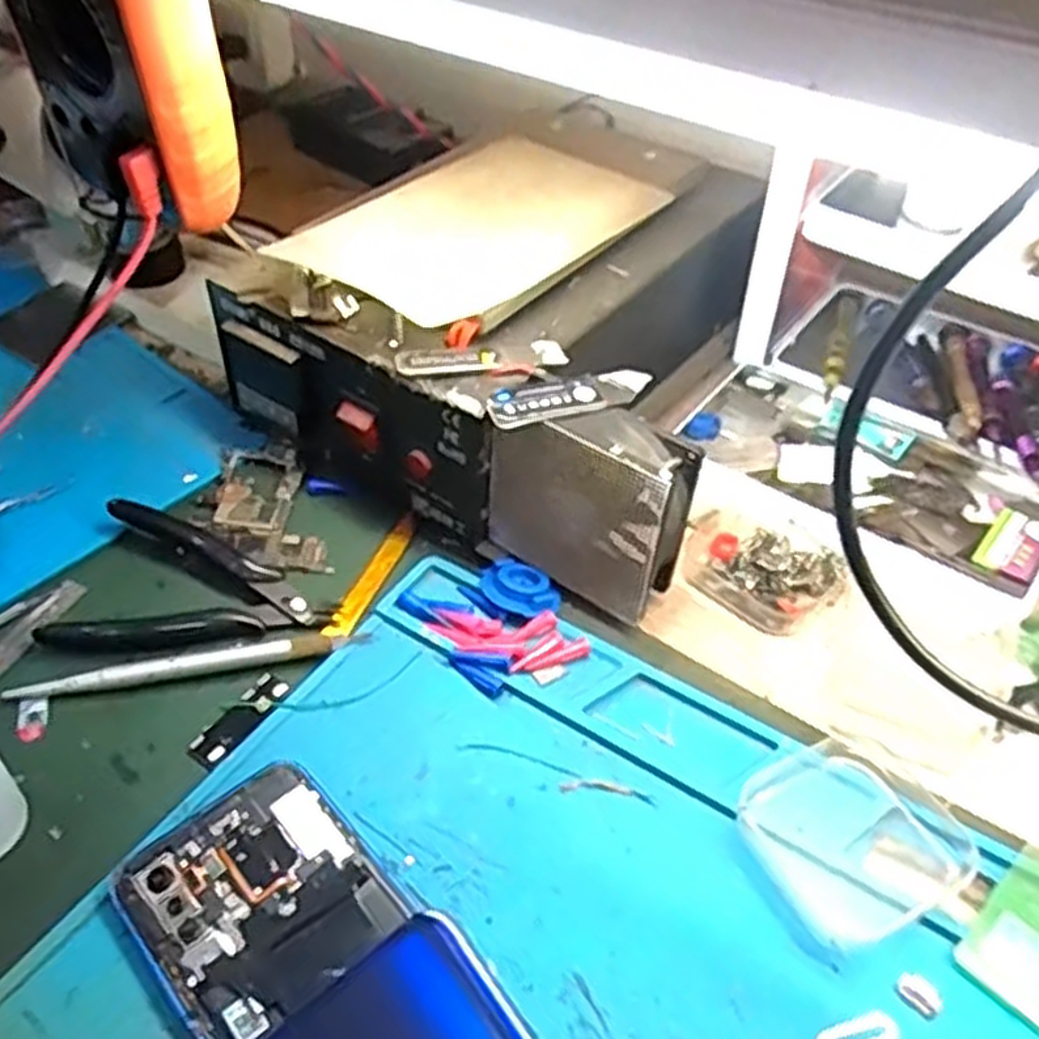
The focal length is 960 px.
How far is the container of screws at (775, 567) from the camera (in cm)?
42.9
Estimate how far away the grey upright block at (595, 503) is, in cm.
39.7
